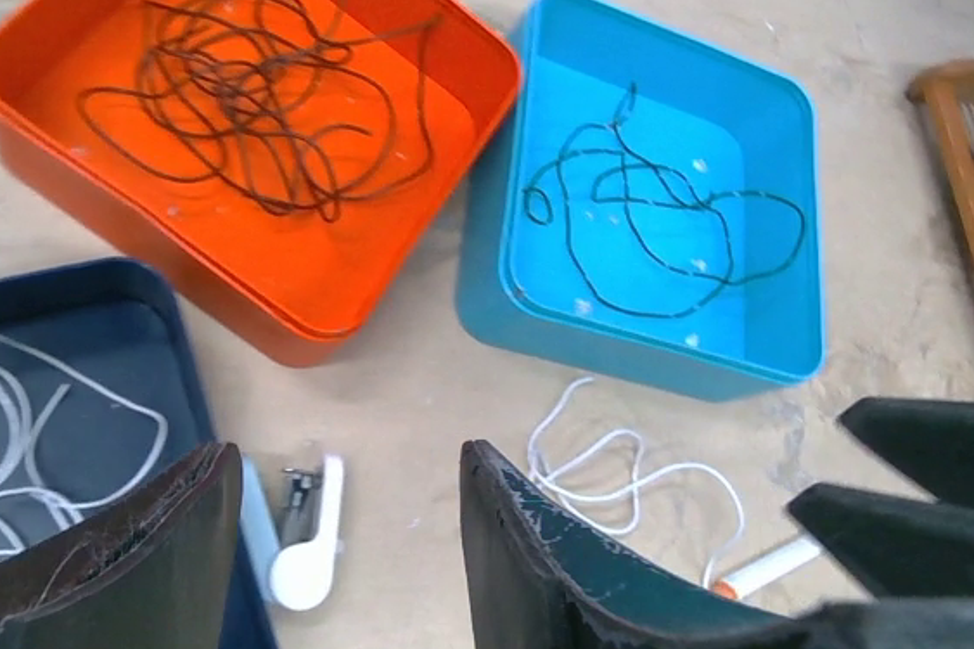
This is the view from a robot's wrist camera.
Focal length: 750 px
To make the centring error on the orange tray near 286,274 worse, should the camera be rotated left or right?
right
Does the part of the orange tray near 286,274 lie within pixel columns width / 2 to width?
no
